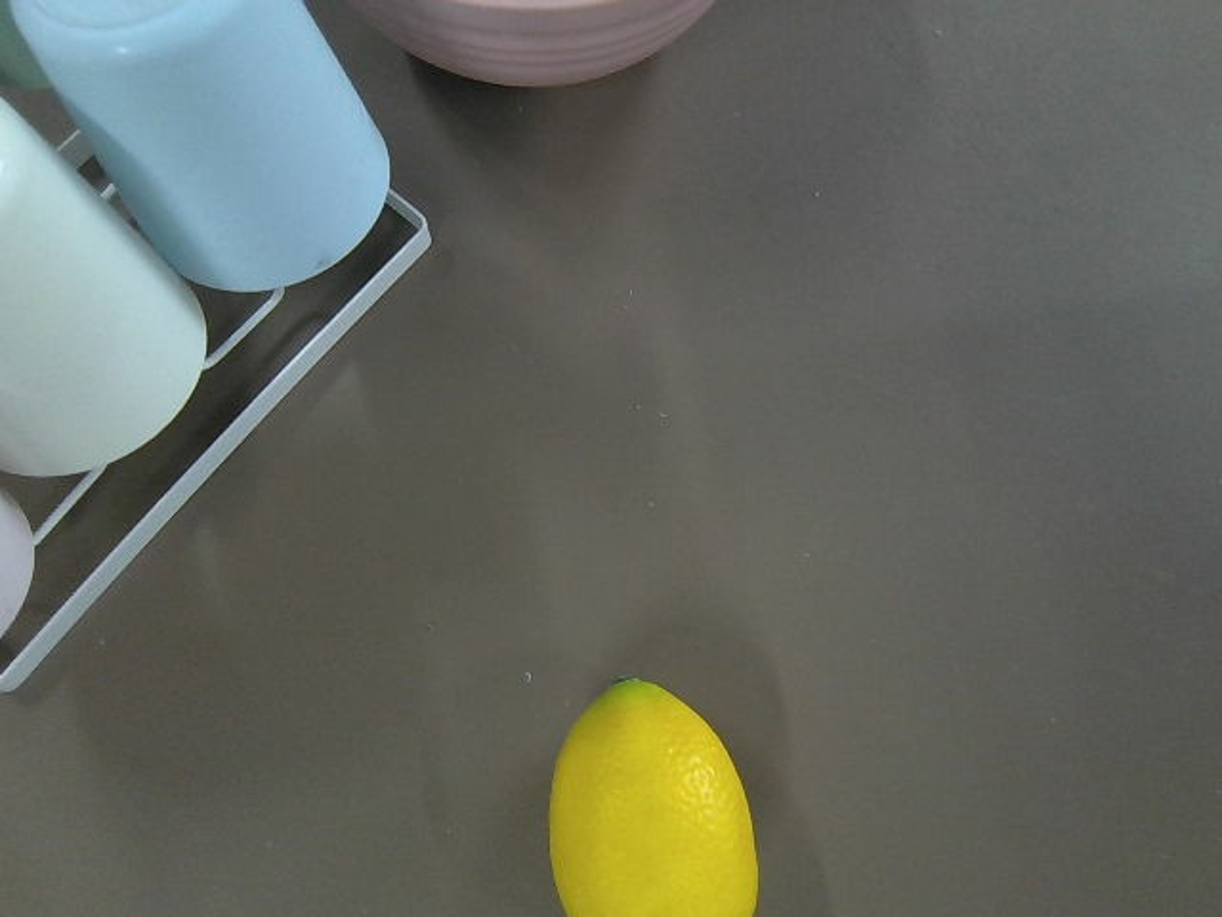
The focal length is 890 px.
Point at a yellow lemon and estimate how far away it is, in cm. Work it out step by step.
Location: (652, 816)
Opposite edges: (552, 798), (745, 798)
Size in the image = 745 - 552 = 193 px
True size ≈ 6.1 cm
Distance = focal length * true size / size in the image = 890 * 6.1 / 193 = 28.1 cm
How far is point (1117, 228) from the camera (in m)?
0.384
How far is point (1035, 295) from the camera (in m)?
0.374
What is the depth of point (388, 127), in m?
0.372
